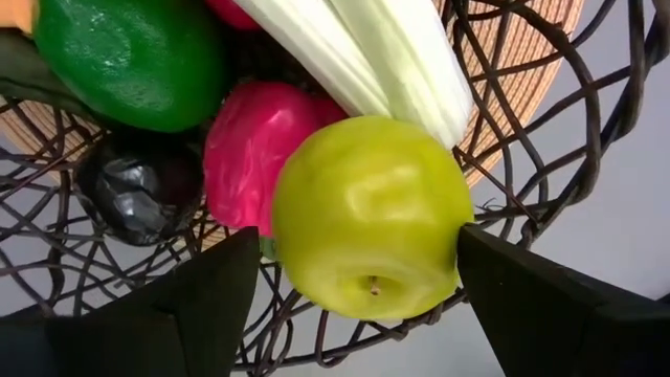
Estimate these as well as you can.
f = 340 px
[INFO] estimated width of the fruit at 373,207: 6.0 cm
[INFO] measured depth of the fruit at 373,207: 10.0 cm
